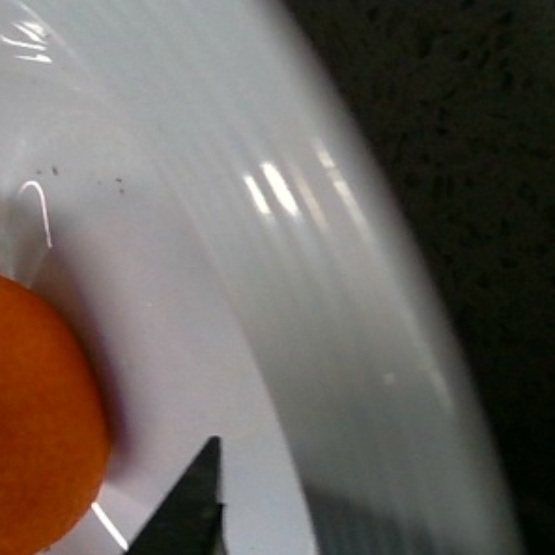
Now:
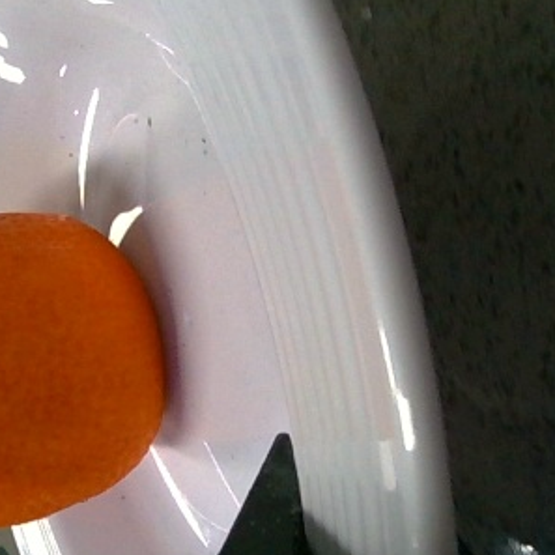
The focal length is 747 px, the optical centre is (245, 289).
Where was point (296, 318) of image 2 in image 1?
moved
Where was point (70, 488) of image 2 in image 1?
moved
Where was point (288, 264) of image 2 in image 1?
moved
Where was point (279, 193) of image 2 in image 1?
moved
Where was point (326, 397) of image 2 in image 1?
moved
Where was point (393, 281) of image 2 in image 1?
moved
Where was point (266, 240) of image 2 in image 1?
moved
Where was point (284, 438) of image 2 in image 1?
on the gripper
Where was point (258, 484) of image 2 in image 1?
on the gripper
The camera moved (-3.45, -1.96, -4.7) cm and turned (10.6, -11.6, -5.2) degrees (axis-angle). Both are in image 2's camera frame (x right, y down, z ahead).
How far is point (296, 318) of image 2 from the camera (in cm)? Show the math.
Same point in image 1: it moved, so can't triangulate
Depth by eye ~ 6.9 cm
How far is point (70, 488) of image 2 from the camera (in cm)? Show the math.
Same point in image 1: it moved, so can't triangulate
Depth by eye ~ 14.9 cm
